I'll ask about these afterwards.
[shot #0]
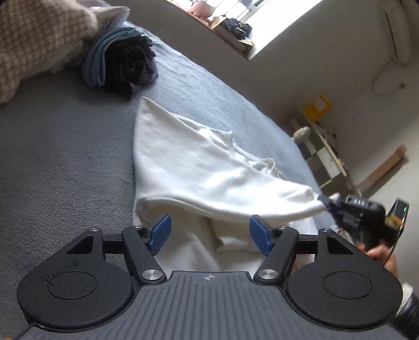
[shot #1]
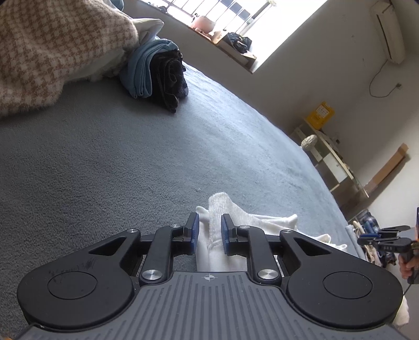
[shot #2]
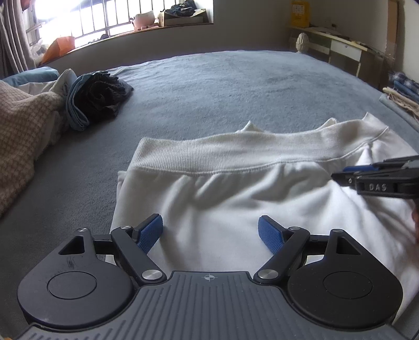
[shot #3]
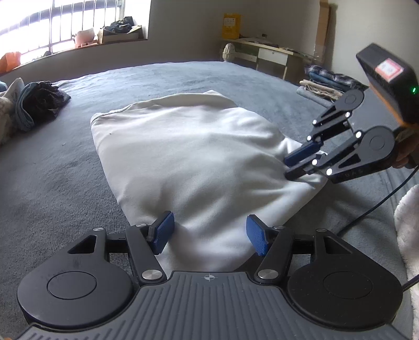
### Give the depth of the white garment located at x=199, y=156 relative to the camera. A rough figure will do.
21 centimeters

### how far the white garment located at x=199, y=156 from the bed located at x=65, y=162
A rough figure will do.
19 centimeters

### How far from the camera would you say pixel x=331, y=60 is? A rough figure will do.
133 centimeters

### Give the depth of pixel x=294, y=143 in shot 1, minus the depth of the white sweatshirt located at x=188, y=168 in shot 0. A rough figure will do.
77 centimeters

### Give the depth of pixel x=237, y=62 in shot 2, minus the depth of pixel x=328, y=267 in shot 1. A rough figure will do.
55 centimeters

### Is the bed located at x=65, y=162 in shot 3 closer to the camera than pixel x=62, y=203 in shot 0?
no

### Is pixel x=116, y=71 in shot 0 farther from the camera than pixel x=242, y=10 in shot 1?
no

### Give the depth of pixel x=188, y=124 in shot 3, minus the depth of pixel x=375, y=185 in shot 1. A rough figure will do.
-108 centimeters

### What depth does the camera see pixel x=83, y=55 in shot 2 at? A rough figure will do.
98 centimeters

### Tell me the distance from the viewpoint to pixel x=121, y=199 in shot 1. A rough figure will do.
15 centimeters

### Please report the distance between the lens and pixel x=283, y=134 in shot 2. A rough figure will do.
26 centimeters

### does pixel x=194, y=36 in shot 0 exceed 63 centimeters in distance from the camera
yes

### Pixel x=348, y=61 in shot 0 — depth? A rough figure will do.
134 centimeters

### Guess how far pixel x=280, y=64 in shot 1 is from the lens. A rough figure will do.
139 centimeters

